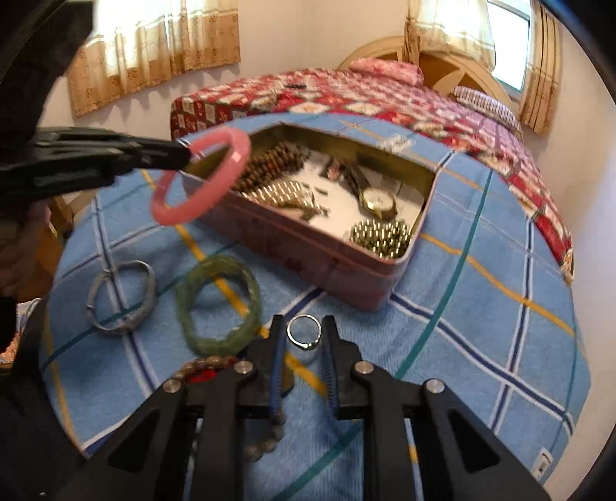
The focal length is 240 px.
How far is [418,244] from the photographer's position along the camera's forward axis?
0.184 metres

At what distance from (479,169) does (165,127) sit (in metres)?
2.113

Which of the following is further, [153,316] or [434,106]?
[434,106]

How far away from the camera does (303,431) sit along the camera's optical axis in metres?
0.096

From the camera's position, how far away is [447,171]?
0.870ft

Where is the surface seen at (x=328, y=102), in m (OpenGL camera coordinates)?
(0.072, 0.413, -0.504)

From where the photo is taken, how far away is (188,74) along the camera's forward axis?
1314 mm

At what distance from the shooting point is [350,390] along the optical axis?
6.9cm

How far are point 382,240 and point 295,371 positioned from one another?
0.354 feet

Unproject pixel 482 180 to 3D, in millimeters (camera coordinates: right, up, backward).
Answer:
(265, 119, -252)

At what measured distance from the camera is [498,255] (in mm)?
169

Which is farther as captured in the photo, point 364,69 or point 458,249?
point 364,69

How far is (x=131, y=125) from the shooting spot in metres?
1.239

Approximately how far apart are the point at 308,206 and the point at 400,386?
0.554 feet

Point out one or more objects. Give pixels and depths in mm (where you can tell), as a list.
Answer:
- blue checked cloth (481, 308): 136 mm
- pink metal tin (308, 251): 140 mm
- small silver ring (304, 332)

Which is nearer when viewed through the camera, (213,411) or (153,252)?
(213,411)

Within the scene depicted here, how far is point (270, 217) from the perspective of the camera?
0.463 feet

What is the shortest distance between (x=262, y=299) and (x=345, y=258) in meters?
0.062
